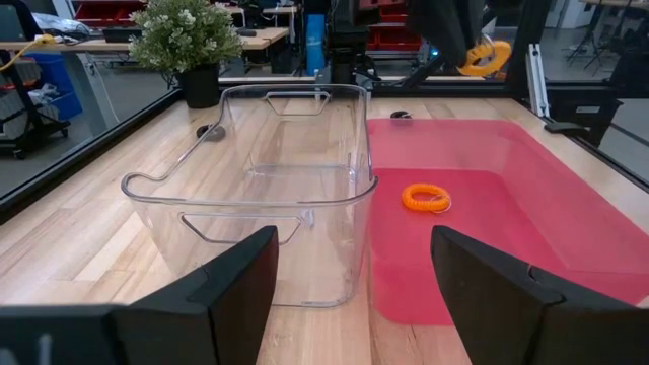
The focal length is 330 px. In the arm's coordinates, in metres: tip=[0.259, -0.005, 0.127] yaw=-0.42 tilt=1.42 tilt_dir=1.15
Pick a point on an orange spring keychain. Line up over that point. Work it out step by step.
Orange spring keychain: pixel (436, 206)
Where the gripper would land: below the picture
Gap right in the picture ≈ 0.109 m
Gap up in the picture ≈ 0.222 m
Picture right, in the arm's axes = (cos(yaw), sin(yaw)) = (cos(-0.42), sin(-0.42)) = (0.913, -0.408)
Picture up, in the arm's axes = (-sin(yaw), cos(yaw)) = (0.408, 0.913)
Move = gap right · picture right + gap up · picture up = 0.109 · (0.913, -0.408) + 0.222 · (0.408, 0.913) = (0.190, 0.158) m
Target = tip + move = (0.259, -0.005) + (0.190, 0.158) = (0.449, 0.153) m
Length of the move = √(0.190² + 0.158²) = 0.247 m
Lined up before moving (within 0.02 m)? 0.247 ≥ 0.02, so no
